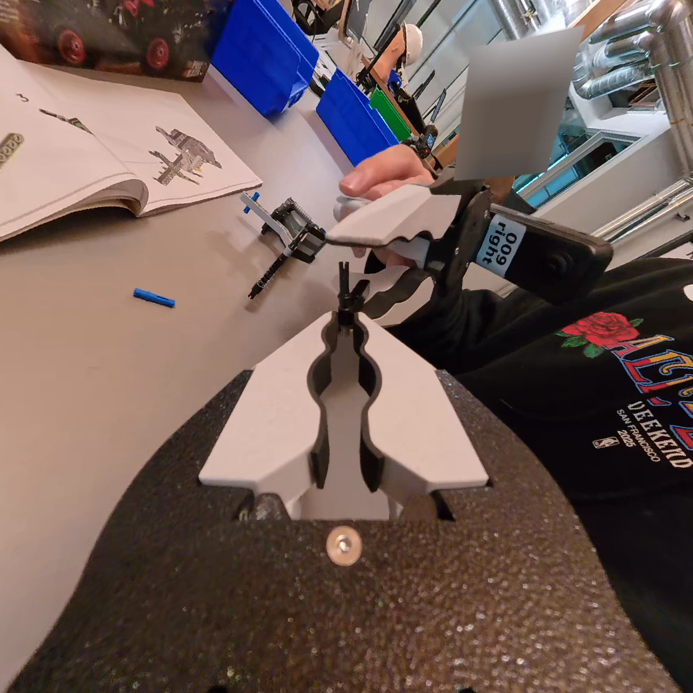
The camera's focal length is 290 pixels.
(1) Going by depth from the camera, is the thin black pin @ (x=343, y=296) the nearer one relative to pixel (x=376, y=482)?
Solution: no
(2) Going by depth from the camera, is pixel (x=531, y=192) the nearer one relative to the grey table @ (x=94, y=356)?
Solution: no
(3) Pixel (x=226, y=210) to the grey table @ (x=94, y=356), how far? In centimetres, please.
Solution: It comes to 20.2 centimetres.
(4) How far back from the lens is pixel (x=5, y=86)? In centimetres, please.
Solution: I'd say 16.4 centimetres.
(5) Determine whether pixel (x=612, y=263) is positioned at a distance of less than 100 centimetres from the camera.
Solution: no
